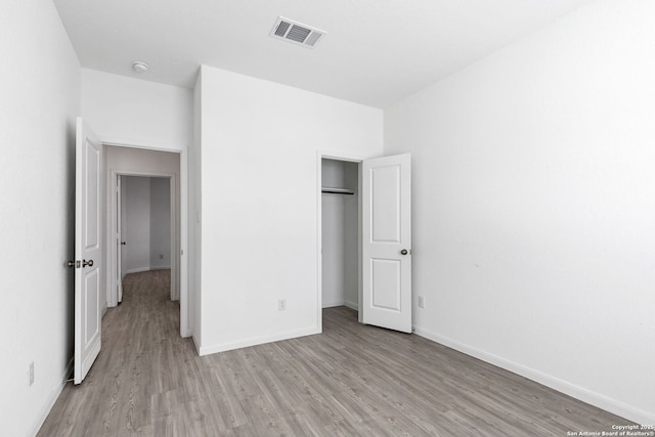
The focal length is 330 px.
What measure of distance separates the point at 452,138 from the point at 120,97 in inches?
135

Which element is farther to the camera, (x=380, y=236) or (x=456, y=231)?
(x=380, y=236)

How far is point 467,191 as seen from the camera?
10.4 feet

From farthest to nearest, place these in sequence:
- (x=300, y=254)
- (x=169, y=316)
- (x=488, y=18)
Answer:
1. (x=169, y=316)
2. (x=300, y=254)
3. (x=488, y=18)

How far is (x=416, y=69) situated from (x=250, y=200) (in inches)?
83.5

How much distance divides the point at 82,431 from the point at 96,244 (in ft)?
5.47

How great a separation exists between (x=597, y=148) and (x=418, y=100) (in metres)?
1.91

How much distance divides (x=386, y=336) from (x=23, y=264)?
124 inches

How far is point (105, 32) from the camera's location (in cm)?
259

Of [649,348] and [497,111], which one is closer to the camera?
[649,348]

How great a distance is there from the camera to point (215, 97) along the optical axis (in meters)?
3.21

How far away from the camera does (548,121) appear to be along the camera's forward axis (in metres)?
2.54

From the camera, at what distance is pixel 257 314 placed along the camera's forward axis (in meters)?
3.38

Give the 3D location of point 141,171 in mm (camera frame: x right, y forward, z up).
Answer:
(-2903, 5094, 736)

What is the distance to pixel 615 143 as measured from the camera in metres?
2.17

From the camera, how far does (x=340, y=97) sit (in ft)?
12.9

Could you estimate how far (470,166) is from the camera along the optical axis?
3148mm

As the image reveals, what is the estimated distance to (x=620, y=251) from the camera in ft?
7.02

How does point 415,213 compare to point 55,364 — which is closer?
point 55,364

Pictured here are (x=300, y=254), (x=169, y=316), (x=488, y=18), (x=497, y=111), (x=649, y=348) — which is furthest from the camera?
(x=169, y=316)

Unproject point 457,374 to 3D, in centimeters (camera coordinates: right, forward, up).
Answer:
(108, 269, -128)

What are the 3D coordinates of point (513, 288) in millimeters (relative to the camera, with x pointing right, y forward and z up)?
(1576, 2766, -590)

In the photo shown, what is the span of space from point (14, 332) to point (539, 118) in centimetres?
367
